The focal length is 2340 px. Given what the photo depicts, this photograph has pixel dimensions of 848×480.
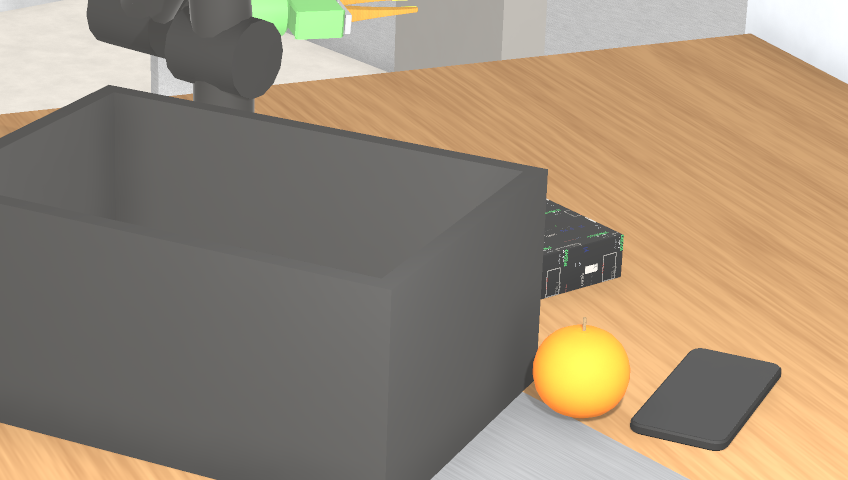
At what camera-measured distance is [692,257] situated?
6.620 ft

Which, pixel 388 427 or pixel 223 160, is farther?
pixel 223 160

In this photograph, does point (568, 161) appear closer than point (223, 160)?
No

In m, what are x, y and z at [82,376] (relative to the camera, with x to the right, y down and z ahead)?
(-0.239, 0.095, 1.632)

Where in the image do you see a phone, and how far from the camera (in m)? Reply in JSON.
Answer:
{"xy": [706, 399], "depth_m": 1.737}

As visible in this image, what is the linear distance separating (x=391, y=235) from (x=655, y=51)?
0.869 m

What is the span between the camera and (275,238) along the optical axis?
182.4 cm

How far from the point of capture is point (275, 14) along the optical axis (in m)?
2.199

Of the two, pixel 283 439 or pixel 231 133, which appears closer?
pixel 283 439

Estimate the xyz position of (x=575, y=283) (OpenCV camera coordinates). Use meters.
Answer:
(0.126, 0.036, 1.939)

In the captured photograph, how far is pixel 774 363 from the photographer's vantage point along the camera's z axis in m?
1.800

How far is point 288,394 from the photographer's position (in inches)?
61.38

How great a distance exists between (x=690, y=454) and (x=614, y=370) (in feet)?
0.266

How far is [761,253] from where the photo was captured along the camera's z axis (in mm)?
2032

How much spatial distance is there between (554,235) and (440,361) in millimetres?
376

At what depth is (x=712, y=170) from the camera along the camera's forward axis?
2224 mm

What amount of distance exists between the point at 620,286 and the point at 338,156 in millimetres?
308

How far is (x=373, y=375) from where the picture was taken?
1524 mm
